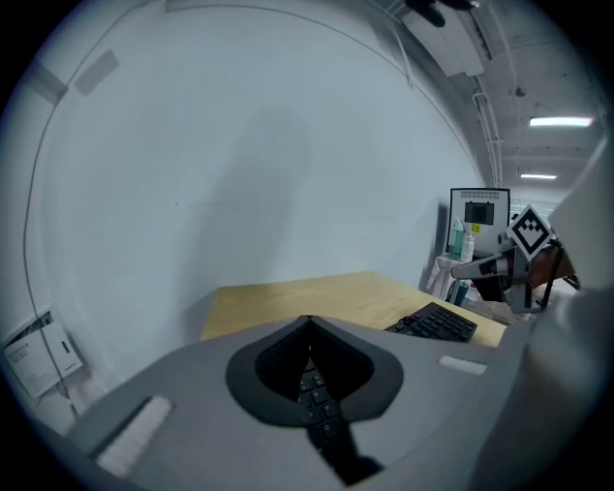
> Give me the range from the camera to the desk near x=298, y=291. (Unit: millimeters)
Roughly 410 millimeters.
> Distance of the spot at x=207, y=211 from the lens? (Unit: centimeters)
Roughly 34 centimeters.
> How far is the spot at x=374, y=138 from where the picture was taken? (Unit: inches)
Roughly 21 inches.
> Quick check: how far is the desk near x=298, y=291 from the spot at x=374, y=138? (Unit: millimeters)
Roughly 696 millimeters.
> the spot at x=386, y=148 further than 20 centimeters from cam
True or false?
True.
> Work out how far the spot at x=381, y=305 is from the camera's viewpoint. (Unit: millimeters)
Roughly 352 millimeters.
